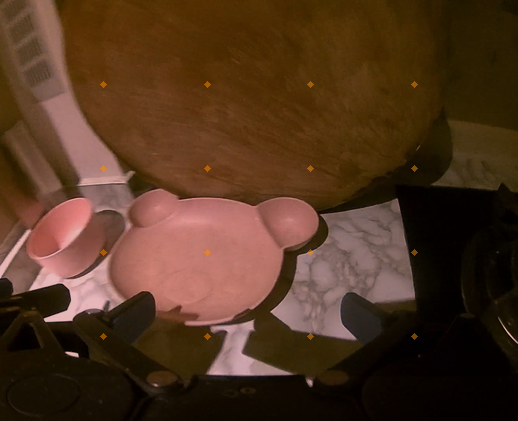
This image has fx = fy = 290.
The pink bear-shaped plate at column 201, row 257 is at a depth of 31 centimetres.
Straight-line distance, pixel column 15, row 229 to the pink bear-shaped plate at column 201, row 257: 29 centimetres.
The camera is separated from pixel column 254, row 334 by 24 centimetres.
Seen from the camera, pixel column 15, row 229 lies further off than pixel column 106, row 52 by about 8 centimetres.
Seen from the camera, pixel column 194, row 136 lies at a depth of 29 centimetres.
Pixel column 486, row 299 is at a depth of 20 centimetres.
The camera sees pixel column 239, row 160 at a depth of 30 centimetres.
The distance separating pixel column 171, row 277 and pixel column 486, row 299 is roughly 32 centimetres.
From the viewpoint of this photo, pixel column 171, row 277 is 30 centimetres away.
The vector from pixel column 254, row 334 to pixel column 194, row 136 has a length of 20 centimetres.
